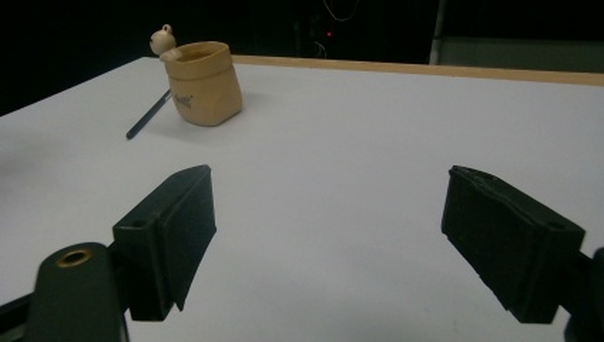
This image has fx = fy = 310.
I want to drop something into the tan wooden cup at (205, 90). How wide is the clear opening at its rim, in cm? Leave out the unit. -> 6.4
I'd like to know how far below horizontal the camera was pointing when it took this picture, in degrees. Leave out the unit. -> 37
